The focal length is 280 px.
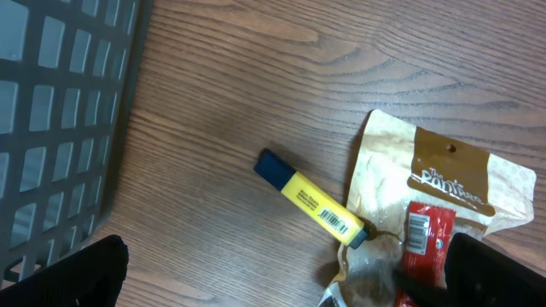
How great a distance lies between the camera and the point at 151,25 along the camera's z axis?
260mm

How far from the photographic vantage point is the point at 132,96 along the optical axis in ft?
0.88

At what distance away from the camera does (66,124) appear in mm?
174

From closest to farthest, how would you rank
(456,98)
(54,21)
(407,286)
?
(54,21)
(407,286)
(456,98)

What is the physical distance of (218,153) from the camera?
272mm

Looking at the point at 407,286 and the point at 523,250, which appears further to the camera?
the point at 523,250

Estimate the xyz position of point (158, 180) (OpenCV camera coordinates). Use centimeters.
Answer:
(-11.8, 2.6, 28.1)

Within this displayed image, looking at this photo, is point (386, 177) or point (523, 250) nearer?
point (386, 177)

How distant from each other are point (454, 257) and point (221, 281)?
25.2 cm

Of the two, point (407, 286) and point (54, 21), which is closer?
point (54, 21)

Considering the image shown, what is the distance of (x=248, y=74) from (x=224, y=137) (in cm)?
6.4

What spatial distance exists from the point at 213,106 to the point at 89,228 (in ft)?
0.51

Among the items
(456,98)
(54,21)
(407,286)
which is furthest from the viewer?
(456,98)

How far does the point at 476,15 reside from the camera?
236 mm

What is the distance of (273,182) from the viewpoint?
9.97 inches

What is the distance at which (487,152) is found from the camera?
25.0 centimetres

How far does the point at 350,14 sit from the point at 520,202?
0.709 feet

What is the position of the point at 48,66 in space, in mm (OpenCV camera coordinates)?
(-121, -47, 147)

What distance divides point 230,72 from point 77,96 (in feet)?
0.41

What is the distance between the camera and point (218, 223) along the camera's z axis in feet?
0.93

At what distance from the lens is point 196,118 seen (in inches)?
10.59

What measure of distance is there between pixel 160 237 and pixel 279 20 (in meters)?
0.25

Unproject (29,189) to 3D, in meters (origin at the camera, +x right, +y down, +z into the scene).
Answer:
(-0.141, 0.020, 0.158)
